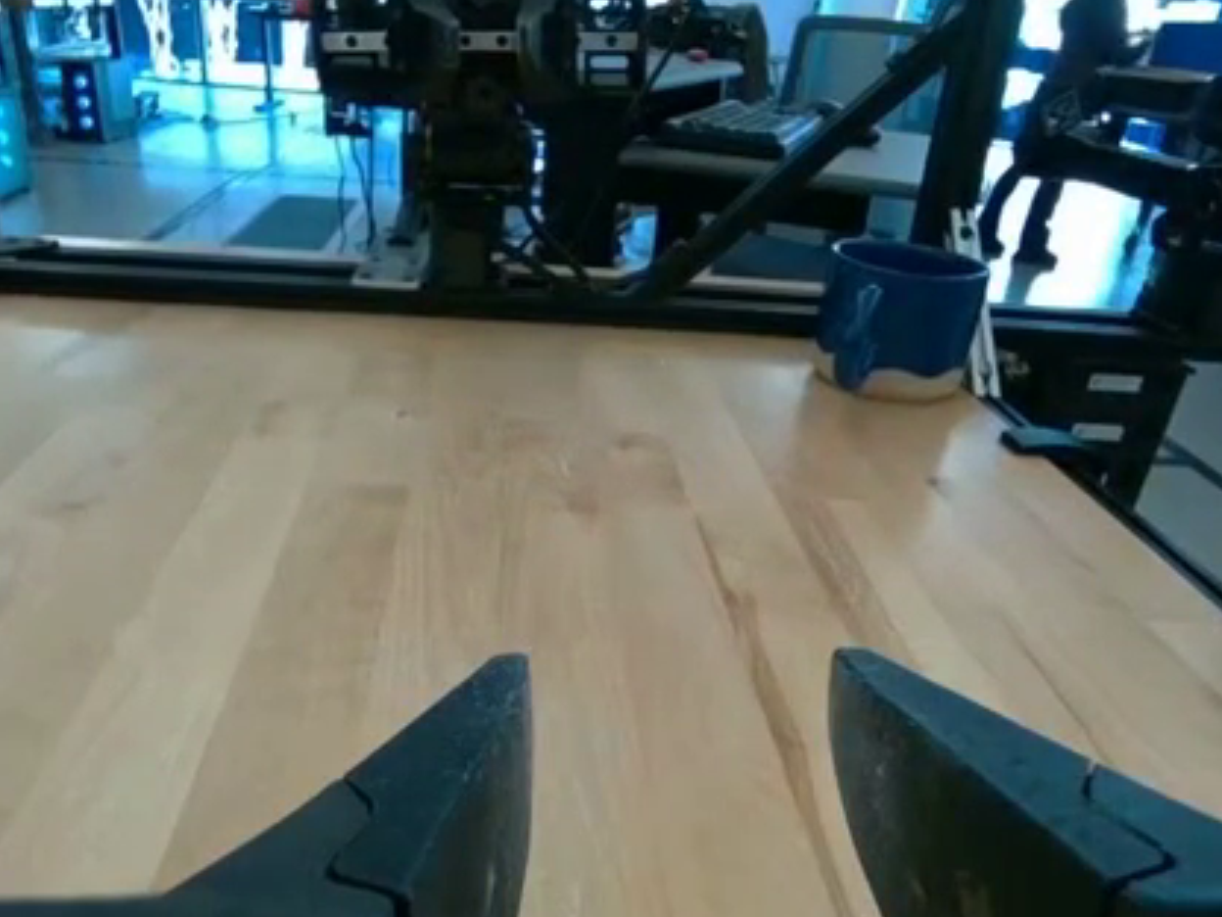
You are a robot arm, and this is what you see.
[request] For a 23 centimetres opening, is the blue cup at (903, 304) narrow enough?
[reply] yes
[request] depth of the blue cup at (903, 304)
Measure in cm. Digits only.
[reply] 59.9
